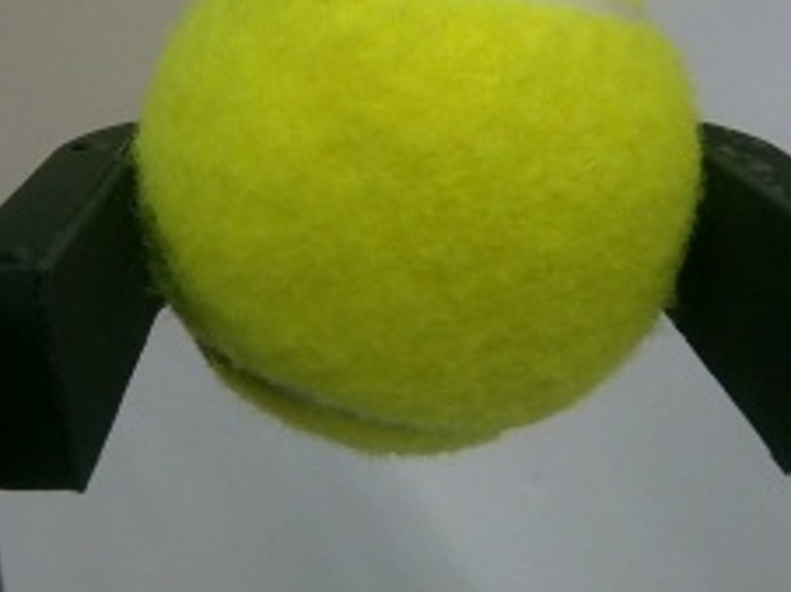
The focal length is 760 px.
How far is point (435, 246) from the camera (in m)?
0.073
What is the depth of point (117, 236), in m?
0.086
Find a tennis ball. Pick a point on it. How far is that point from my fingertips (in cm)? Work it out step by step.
Where the fingertips would meet: pixel (412, 233), depth ≈ 11.2 cm
Tennis ball: pixel (418, 131), depth ≈ 7.1 cm
Ahead = object depth - fingertip depth = 7.1 - 11.2 = -4.1 cm
Right of the fingertips ≈ -0.3 cm
Down from the fingertips ≈ -1.2 cm
Straight-line distance = √(ahead² + right² + down²) = √((-4.1)² + (-0.3)² + (-1.2)²) = 4.3 cm
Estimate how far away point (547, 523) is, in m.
0.208
